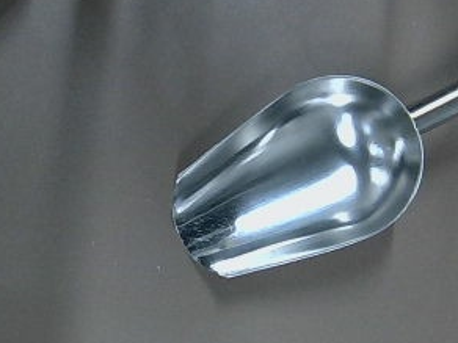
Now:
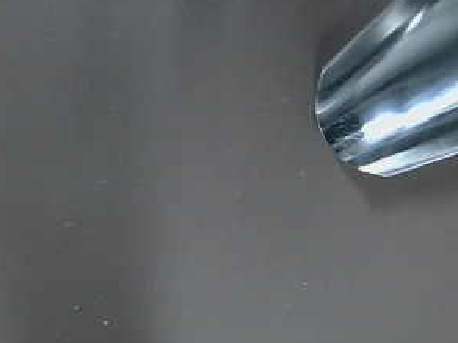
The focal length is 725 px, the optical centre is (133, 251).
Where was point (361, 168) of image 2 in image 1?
[209, 267]
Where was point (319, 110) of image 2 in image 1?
[177, 210]
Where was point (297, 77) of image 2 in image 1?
[160, 180]
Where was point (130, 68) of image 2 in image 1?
[11, 158]
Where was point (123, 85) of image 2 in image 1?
[3, 172]
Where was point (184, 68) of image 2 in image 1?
[60, 162]
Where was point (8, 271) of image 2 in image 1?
out of view
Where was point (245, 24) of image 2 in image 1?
[117, 129]
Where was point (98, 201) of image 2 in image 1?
out of view
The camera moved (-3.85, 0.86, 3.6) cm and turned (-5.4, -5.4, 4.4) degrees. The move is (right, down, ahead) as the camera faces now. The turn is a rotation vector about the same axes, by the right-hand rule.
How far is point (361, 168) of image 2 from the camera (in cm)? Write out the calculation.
Same point in image 1: (209, 267)
Lens distortion: small
Without the rotation = (209, 267) rotated by (5.4, 5.4, -4.4) degrees = (278, 190)
Disparity in x = 278 - 361 = -83 px
Pixels from centre = 278 - 133 = 145 px
Depth = (focal length · move right - pixels from centre · move ahead) / disparity = (725 · (-3.85) - 145 · 3.6) / (-83) = (-2791.25 - 522) / (-83) = -3313.25 / (-83) = 39.9 cm
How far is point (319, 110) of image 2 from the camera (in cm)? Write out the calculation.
Same point in image 1: (177, 210)
Lens distortion: small
Without the rotation = (177, 210) rotated by (5.4, 5.4, -4.4) degrees = (241, 134)
Disparity in x = 241 - 319 = -78 px
Pixels from centre = 241 - 133 = 108 px
Depth = (focal length · move right - pixels from centre · move ahead) / disparity = (725 · (-3.85) - 108 · 3.6) / (-78) = (-2791.25 - 388.8) / (-78) = -3180.05 / (-78) = 40.8 cm
